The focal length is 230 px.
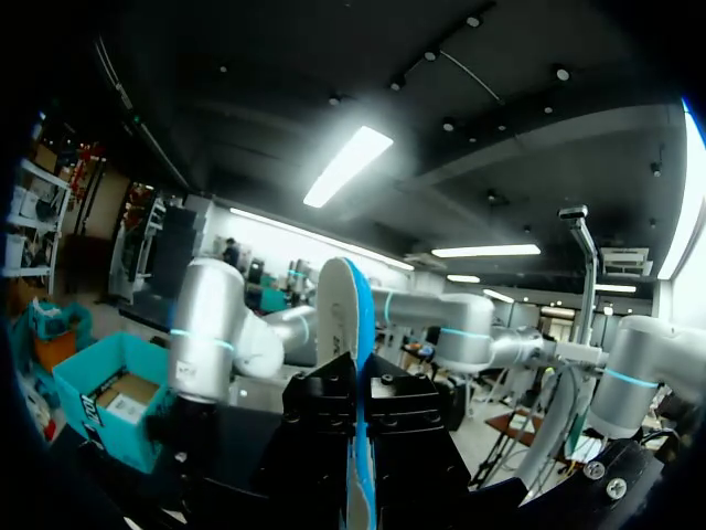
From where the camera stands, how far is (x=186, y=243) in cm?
143.1

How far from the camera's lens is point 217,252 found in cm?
486.4

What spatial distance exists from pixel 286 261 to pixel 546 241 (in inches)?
250.36

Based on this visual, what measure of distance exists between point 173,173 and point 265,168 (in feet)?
7.563

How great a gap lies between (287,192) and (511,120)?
5139mm

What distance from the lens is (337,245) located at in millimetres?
5972

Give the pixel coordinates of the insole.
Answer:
(345,311)

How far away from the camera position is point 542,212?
320.1 cm

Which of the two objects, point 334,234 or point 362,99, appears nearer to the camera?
point 362,99

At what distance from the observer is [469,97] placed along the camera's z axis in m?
1.609

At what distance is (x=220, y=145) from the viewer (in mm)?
3567

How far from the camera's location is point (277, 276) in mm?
5351

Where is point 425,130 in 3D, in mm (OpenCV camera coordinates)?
(789, -1673, 2333)

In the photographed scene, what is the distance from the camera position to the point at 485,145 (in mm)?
1827

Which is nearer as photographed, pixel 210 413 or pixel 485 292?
pixel 210 413

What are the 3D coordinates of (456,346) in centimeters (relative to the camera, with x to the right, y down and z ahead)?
(21.6, 16.4, 46.9)

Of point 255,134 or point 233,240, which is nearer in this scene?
point 255,134

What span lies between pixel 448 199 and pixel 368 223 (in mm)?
2772
